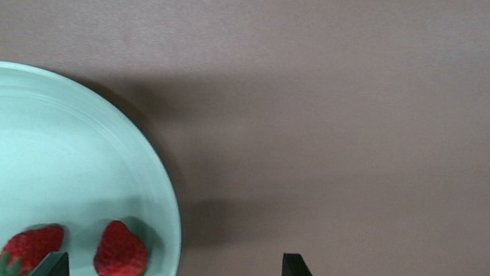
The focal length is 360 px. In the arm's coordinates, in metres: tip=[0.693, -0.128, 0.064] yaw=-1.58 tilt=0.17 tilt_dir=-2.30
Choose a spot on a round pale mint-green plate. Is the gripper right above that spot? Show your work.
Round pale mint-green plate: at (12, 148)
Going straight down, the gripper lands at: (171, 212)
Gap right in the picture ≈ -0.090 m
Gap up in the picture ≈ 0.041 m
Picture right, in the arm's axes = (cos(yaw), sin(yaw)) = (cos(-1.58), sin(-1.58)) = (-0.009, -1.000)
Picture up, in the arm's axes = (-sin(yaw), cos(yaw)) = (1.000, -0.009)
Move = gap right × picture right + gap up × picture up = -0.090 × (-0.009, -1.000) + 0.041 × (1.000, -0.009) = (0.042, 0.090) m
New position = tip + move = (0.693, -0.128) + (0.042, 0.090) = (0.735, -0.038) m
Distance to move = √(0.042² + 0.090²) = 0.099 m
Lined up (within 0.02 m)? 0.099 ≥ 0.02, so no
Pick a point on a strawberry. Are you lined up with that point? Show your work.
Strawberry: at (121, 255)
Going straight down, the gripper lands at: (171, 212)
Gap right in the picture ≈ -0.031 m
Gap up in the picture ≈ -0.022 m
Picture right, in the arm's axes = (cos(yaw), sin(yaw)) = (cos(-1.58), sin(-1.58)) = (-0.009, -1.000)
Picture up, in the arm's axes = (-sin(yaw), cos(yaw)) = (1.000, -0.009)
Move = gap right × picture right + gap up × picture up = -0.031 × (-0.009, -1.000) + (-0.022) × (1.000, -0.009) = (-0.022, 0.031) m
New position = tip + move = (0.693, -0.128) + (-0.022, 0.031) = (0.671, -0.097) m
Distance to move = √((-0.022)² + 0.031²) = 0.038 m
Lined up (within 0.02 m)? 0.038 ≥ 0.02, so no
